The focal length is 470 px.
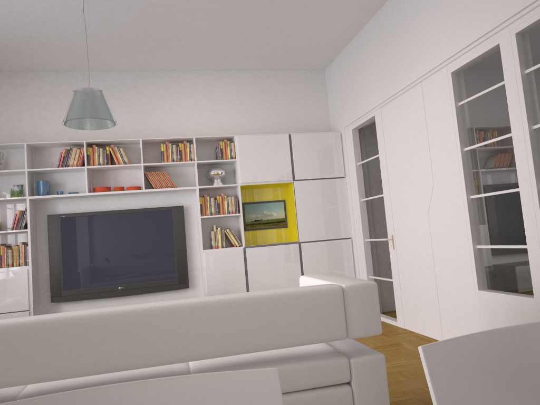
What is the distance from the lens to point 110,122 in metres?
4.35

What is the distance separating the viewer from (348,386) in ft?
7.35

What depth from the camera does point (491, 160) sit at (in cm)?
364

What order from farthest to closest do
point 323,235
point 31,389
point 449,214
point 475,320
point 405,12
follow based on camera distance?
point 323,235 → point 405,12 → point 449,214 → point 475,320 → point 31,389

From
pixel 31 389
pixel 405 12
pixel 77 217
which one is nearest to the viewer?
pixel 31 389

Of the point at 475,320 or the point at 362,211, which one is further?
the point at 362,211

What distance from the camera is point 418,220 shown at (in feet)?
15.3

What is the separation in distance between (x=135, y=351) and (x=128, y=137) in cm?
462

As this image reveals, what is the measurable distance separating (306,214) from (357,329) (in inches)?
157

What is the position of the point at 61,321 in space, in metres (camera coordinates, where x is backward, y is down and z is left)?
(-1.99, 0.55, 0.89)

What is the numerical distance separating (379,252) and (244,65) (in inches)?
124

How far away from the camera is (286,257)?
20.1 feet

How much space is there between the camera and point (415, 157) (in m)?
4.63

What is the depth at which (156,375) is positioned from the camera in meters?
2.15

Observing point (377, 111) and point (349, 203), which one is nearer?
point (377, 111)

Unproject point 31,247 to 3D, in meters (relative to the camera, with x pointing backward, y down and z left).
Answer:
(-5.51, 0.64, 2.81)

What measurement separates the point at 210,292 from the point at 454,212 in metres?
3.15

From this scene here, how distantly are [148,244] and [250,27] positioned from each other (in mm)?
2944

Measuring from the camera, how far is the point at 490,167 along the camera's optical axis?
365 cm

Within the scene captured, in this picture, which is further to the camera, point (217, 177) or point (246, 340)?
point (217, 177)

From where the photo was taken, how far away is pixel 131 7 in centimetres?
465

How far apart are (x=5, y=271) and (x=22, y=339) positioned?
402cm

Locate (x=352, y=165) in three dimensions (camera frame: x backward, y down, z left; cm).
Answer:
(-618, -35, -108)
